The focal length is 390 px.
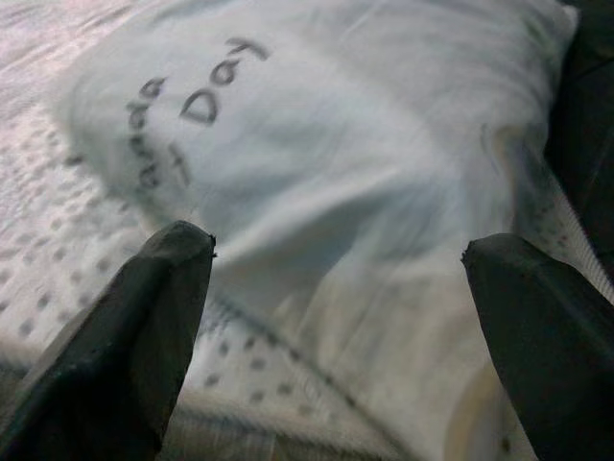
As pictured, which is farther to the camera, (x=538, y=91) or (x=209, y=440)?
(x=538, y=91)

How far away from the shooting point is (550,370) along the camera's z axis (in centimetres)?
7.0

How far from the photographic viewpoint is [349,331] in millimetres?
177

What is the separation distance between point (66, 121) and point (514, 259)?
270mm

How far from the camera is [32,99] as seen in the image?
0.343 m

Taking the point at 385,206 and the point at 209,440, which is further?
the point at 209,440

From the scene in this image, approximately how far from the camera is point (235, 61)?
0.656ft

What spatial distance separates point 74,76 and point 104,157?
0.056 meters

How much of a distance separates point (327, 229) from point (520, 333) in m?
0.098

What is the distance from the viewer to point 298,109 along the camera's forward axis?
179 millimetres

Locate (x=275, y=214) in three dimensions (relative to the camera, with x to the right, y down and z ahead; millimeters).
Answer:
(-14, -5, 182)

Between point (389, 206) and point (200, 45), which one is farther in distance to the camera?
point (200, 45)

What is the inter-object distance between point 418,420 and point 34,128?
0.348 m

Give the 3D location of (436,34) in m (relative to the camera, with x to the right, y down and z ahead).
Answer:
(0.080, -0.118, 0.240)

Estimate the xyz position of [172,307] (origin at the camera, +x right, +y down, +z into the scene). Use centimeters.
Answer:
(-2.5, 1.5, 7.4)

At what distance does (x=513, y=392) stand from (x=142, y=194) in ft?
0.708

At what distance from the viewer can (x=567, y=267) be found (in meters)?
0.076

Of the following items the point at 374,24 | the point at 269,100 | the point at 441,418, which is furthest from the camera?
the point at 374,24

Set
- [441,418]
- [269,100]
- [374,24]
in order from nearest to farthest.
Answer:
[441,418], [269,100], [374,24]

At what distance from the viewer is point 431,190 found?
153 mm

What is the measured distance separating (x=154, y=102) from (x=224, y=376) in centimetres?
15.5

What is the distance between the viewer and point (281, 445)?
0.203 m

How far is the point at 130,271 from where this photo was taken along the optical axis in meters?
0.071
